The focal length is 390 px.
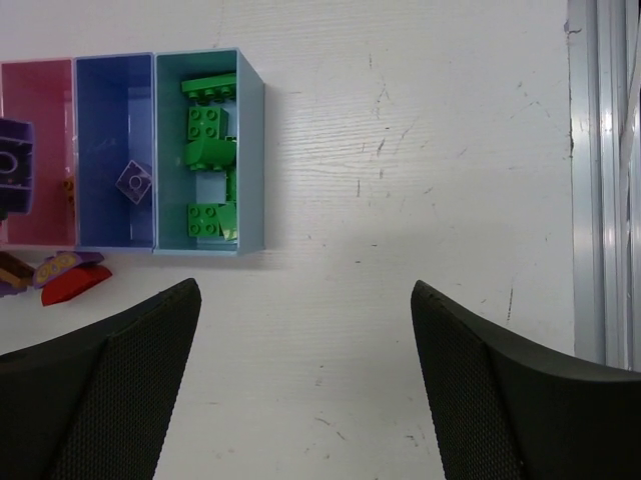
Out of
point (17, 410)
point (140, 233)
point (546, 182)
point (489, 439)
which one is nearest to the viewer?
point (17, 410)

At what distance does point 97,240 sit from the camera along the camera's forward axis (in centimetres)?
36.1

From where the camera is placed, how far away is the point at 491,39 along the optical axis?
1.149ft

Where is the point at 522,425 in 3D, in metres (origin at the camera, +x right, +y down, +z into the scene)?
(0.036, 0.032, 0.069)

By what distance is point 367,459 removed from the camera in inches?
15.05

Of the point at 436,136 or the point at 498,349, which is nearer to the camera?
the point at 498,349

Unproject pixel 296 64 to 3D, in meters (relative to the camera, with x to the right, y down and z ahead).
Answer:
(-0.023, -0.175, 0.377)

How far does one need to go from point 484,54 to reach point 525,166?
0.355ft

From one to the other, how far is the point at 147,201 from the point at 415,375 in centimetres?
31.9

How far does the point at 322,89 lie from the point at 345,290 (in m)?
0.194

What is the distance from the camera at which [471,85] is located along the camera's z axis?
0.354 metres

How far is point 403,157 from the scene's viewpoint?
36.6 centimetres

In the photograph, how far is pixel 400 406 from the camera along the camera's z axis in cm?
37.5

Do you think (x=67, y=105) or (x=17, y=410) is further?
(x=67, y=105)

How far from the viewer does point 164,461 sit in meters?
0.416

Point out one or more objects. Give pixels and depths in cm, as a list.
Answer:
- small purple lego (133, 180): 38.6 cm
- metal rail (601, 180): 35.2 cm
- blue bin (100, 110): 36.1 cm

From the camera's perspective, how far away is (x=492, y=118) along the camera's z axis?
0.353m

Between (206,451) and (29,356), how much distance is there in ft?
1.271
